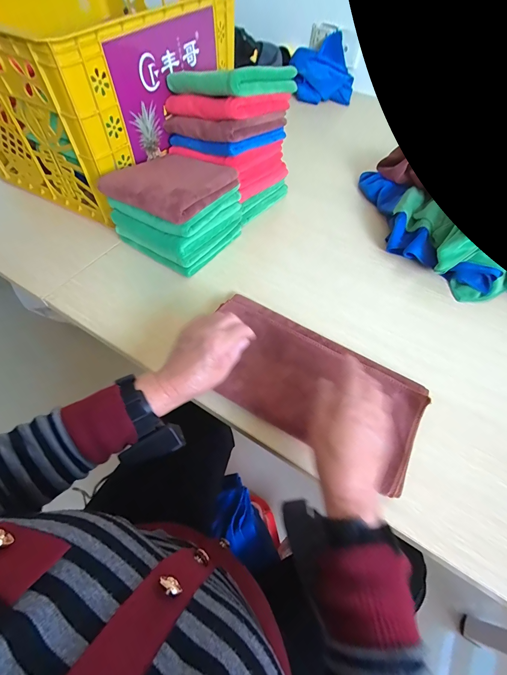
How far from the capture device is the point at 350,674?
208 millimetres

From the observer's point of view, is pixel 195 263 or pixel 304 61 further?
pixel 304 61

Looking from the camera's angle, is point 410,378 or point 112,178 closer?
point 410,378

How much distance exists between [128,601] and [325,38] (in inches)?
63.94

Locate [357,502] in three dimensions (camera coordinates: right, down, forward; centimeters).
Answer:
(9.1, 14.5, 26.3)

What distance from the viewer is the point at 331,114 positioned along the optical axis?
3.497 feet

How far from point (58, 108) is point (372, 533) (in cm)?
67.3

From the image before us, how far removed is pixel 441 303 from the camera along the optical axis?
562 mm

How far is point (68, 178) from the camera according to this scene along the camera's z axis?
0.589 metres

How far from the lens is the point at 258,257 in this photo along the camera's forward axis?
58.3 cm

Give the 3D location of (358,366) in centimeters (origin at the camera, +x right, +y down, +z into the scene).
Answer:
(12.2, 3.3, 35.0)

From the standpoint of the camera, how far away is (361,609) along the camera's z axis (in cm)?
22.1

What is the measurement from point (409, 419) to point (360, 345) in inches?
5.18

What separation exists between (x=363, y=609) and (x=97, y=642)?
0.589 feet

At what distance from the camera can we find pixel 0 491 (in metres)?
0.277

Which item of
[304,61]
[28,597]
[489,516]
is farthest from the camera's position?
[304,61]

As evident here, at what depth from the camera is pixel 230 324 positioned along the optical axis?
37.8 centimetres

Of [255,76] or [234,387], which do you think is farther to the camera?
[255,76]

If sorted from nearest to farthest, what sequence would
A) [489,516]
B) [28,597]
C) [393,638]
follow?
1. [28,597]
2. [393,638]
3. [489,516]

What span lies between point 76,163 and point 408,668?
768mm

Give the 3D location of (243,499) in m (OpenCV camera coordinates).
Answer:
(-0.017, 0.287, 0.531)

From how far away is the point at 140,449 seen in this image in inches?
13.40

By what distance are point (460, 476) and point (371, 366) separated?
174 millimetres
